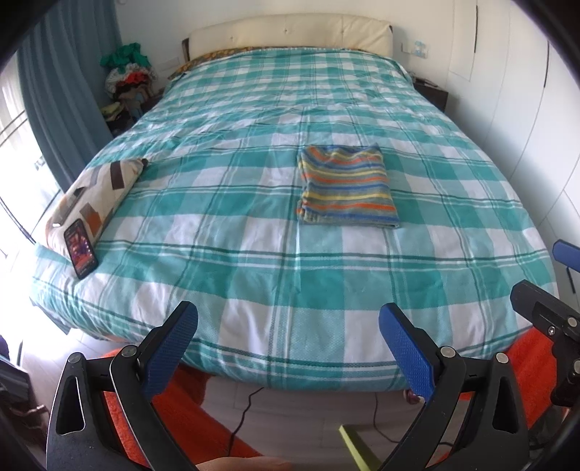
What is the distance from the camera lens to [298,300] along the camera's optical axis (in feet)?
1.021

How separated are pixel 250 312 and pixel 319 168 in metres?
0.336

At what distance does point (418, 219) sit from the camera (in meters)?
0.384

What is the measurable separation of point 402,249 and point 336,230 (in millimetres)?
121

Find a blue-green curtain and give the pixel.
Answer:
(69, 91)

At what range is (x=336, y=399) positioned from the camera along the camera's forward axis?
0.579 m

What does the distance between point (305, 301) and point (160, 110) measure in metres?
1.445

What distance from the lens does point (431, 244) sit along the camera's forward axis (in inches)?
13.66

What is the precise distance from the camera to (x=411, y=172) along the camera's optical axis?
474mm

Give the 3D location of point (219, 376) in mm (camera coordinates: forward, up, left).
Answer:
(285, -209, 102)

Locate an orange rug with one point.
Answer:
(174, 416)

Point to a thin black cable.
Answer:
[243, 417]

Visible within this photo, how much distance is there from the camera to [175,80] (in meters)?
1.300

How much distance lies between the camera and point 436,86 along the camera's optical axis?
47.44 inches

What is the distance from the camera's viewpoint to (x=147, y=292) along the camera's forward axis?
0.319m

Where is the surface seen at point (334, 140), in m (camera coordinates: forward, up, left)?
(0.570, 0.278, -0.131)

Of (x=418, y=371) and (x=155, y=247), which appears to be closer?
(x=418, y=371)

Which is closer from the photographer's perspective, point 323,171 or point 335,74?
point 323,171

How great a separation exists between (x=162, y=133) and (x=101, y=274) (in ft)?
2.294

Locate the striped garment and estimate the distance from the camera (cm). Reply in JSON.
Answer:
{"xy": [346, 187], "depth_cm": 43.0}

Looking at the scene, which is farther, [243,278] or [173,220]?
[173,220]

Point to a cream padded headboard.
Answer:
[290, 33]

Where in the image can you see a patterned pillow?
[94, 192]
